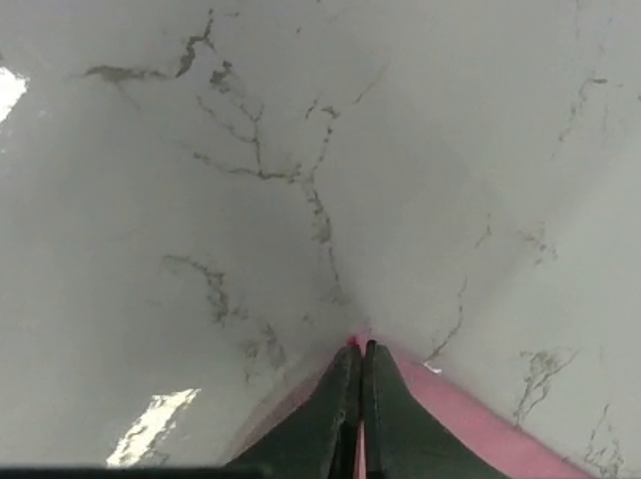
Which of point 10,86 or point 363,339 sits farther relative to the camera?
point 363,339

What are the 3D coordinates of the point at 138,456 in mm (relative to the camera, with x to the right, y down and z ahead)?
(-43, 51, 146)

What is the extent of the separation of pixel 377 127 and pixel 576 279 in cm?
7.8

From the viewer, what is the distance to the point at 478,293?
0.163 metres

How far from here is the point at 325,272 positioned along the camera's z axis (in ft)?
0.480

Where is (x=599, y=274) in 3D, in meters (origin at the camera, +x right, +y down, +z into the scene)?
(0.081, 0.010, 0.174)

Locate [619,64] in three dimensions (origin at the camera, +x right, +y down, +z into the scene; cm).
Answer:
(7.6, -4.5, 15.5)

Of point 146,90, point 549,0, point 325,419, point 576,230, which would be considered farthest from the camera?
point 576,230

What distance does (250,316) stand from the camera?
0.472 feet

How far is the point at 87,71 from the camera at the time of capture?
11.9cm

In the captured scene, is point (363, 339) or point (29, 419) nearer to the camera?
point (29, 419)

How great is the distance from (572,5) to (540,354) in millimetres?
95

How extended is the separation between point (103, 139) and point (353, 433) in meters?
0.073

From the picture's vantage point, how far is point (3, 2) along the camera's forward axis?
0.367ft

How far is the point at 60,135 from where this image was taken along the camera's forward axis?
12.1 centimetres

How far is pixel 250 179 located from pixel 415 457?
0.238ft

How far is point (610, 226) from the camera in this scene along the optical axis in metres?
0.170

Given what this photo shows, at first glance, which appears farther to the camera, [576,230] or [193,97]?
[576,230]

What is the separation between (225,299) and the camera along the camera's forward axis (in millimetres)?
141

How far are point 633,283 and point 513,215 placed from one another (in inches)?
2.10

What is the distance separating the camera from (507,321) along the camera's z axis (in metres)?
0.169

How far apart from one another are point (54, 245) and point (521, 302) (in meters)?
0.117

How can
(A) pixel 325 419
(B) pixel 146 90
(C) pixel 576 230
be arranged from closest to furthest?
(A) pixel 325 419 → (B) pixel 146 90 → (C) pixel 576 230
